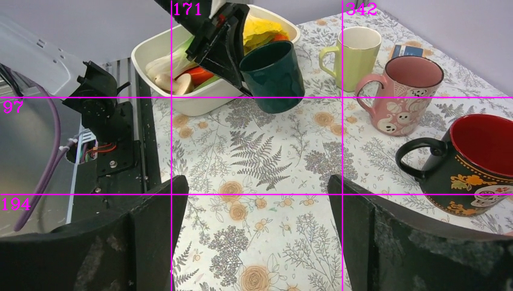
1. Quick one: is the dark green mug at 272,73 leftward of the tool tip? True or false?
False
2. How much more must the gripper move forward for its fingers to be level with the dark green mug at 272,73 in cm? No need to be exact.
About 24cm along the axis.
